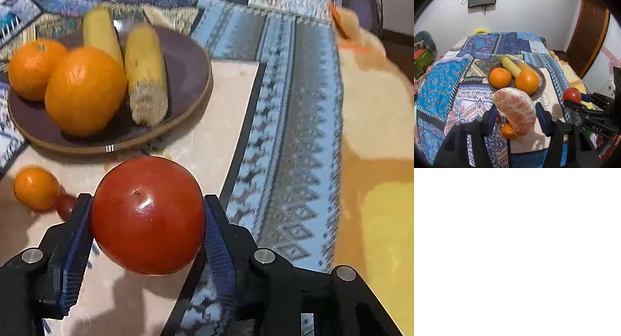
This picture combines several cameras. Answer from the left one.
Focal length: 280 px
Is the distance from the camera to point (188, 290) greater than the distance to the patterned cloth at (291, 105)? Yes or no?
no
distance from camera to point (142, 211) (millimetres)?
95 millimetres
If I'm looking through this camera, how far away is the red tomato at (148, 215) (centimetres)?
9.5 centimetres
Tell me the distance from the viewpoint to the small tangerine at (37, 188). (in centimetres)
16.1 centimetres
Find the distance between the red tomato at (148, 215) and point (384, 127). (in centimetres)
24.0 centimetres
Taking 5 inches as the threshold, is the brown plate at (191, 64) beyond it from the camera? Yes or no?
yes
